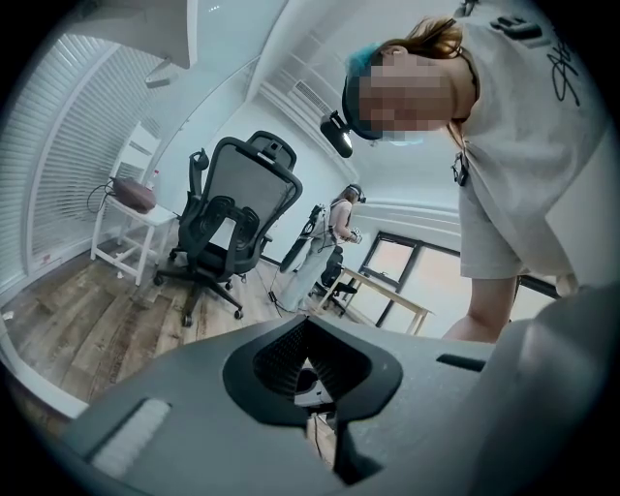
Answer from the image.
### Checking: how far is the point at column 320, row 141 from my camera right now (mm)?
2782 mm.

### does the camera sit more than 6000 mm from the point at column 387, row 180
No.

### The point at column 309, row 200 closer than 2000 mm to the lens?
No.

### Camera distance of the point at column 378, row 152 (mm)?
2861 mm.

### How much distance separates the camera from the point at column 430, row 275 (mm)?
1953 mm.

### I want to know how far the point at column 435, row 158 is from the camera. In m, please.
2.060 m.

